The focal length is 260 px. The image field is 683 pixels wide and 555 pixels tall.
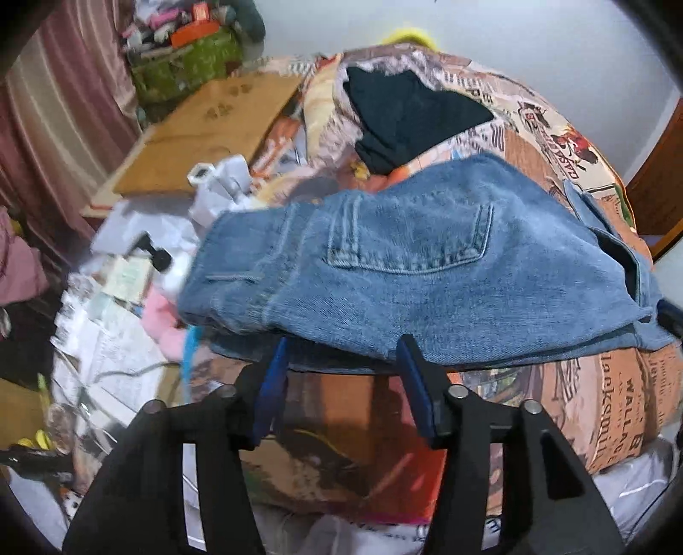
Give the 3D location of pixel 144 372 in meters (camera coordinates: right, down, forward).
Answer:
(-0.337, 0.164, 0.328)

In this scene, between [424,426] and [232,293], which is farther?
[232,293]

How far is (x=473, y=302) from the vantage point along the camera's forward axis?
145 mm

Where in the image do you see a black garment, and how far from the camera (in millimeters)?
(409, 115), 429 millimeters

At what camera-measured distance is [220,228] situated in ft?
0.756

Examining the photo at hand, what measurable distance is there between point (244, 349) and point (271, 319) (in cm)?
6.5

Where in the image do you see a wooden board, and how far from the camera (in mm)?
(205, 132), 452 mm

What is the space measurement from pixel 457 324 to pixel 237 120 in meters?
0.581

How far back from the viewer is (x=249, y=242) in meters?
0.212

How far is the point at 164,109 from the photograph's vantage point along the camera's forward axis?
1.090 metres

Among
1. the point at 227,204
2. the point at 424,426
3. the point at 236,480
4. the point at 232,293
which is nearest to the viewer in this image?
the point at 236,480

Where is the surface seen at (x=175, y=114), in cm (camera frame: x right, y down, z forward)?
(-45.7, -44.0, 50.4)

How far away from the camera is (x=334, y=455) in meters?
0.126

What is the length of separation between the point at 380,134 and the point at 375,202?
26.0 centimetres

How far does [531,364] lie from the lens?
0.127 meters

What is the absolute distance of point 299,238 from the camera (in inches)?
7.89

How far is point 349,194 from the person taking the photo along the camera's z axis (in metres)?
0.234

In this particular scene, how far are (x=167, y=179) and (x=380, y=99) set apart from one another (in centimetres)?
44.7

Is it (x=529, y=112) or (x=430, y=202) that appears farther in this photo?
(x=529, y=112)

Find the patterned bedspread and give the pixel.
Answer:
(623,410)
